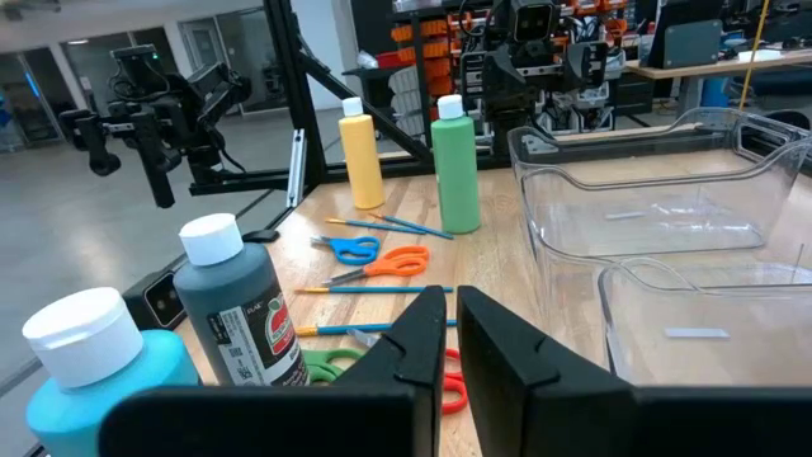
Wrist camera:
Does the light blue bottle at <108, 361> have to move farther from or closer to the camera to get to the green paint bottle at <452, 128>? farther
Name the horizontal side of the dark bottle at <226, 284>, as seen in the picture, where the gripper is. right
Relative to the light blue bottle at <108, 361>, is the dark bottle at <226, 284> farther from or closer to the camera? farther
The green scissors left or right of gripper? left
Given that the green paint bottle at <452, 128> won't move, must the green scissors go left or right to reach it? right
